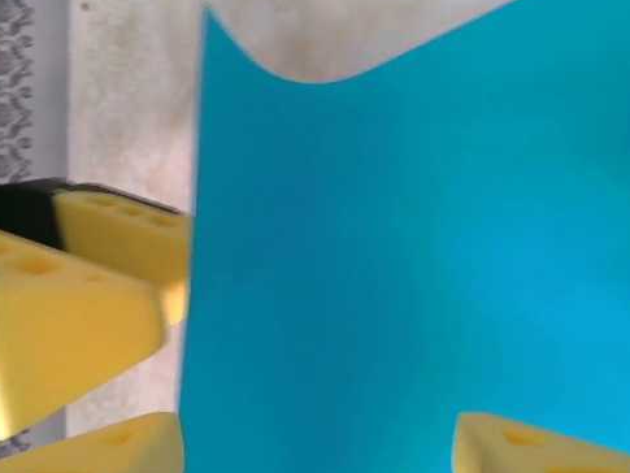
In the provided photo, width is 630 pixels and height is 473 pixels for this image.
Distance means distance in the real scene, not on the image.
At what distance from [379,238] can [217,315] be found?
6.4cm

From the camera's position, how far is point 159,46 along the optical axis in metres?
0.360

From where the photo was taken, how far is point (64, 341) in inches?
3.91

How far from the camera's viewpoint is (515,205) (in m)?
0.142

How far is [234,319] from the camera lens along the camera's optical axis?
0.526ft

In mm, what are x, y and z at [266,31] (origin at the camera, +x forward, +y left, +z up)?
(246, 23, 98)

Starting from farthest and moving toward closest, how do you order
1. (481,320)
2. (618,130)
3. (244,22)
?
(244,22)
(481,320)
(618,130)

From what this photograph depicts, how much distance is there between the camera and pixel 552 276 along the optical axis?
0.437 ft

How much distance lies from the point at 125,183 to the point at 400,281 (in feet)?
1.023

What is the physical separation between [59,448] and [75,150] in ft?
1.805

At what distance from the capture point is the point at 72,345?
3.95 inches

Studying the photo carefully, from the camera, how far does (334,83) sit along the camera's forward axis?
20.4 cm

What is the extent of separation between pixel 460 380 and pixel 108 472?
0.115 metres

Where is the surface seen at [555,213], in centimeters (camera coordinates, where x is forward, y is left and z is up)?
(13.3, -6.3, 0.6)

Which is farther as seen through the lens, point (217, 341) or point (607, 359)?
point (217, 341)

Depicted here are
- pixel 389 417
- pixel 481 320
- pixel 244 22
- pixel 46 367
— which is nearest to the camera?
pixel 46 367

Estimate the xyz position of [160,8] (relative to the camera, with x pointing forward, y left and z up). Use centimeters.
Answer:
(35.7, 10.8, 15.9)

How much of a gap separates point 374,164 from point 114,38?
356 mm

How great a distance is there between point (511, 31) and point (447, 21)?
0.080 ft

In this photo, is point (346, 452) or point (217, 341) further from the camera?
point (346, 452)

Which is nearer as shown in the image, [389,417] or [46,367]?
[46,367]

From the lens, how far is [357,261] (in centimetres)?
19.1

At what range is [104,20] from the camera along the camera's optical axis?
0.471 m
